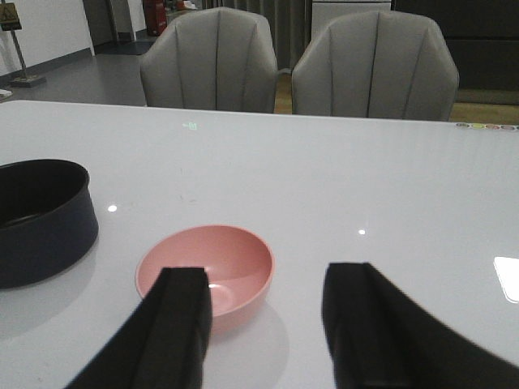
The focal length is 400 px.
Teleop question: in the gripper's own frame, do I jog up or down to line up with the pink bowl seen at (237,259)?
down

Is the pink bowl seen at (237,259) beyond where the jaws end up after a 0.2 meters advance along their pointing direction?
yes

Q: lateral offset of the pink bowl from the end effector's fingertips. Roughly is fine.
left by 0.03 meters

